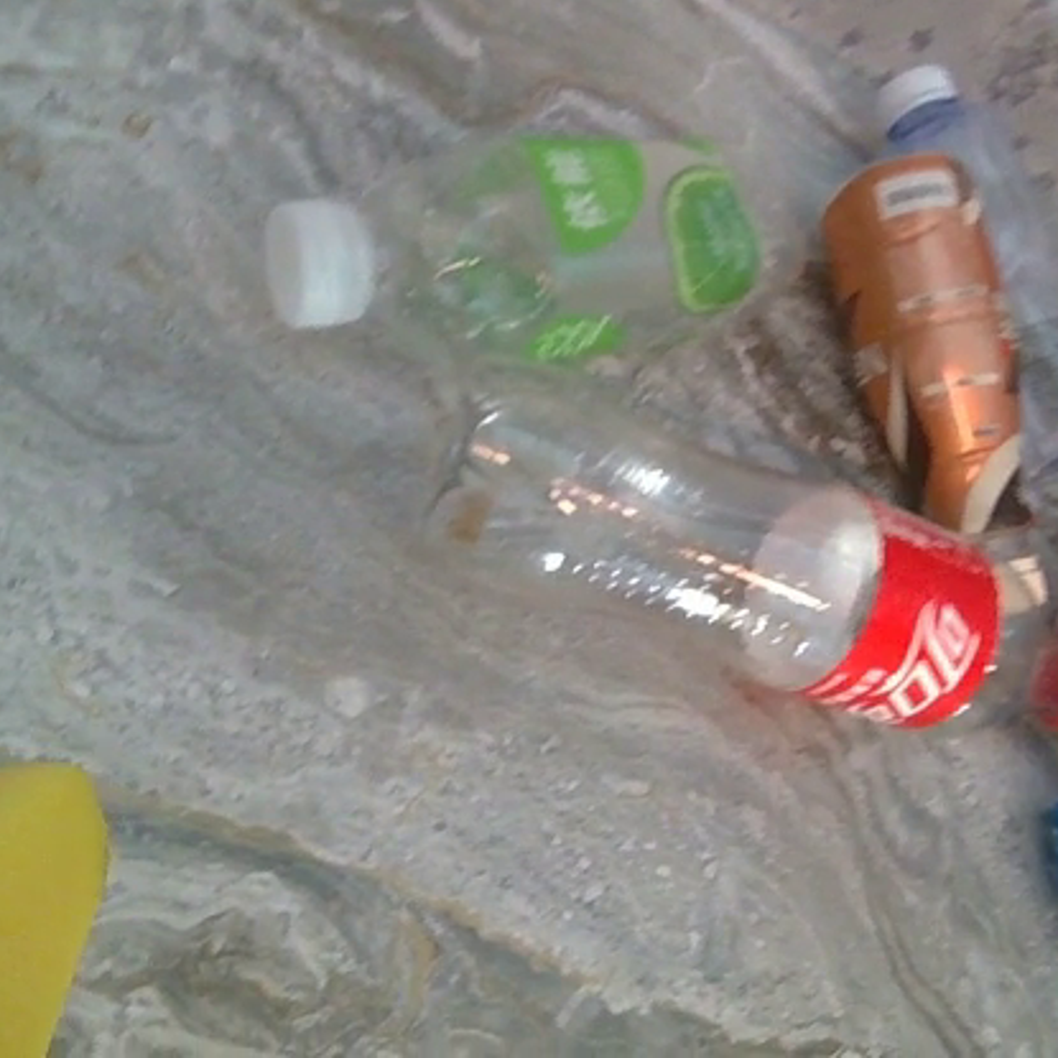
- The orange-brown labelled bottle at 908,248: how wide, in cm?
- Just about 5.3 centimeters.
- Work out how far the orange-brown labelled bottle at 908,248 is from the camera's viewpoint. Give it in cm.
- It's roughly 34.9 centimeters from the lens.
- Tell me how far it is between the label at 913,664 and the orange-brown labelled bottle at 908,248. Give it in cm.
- Approximately 15.1 centimeters.
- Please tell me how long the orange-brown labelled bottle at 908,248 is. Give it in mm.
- Roughly 134 millimeters at its longest.
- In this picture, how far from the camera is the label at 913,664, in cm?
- About 27.3 centimeters.
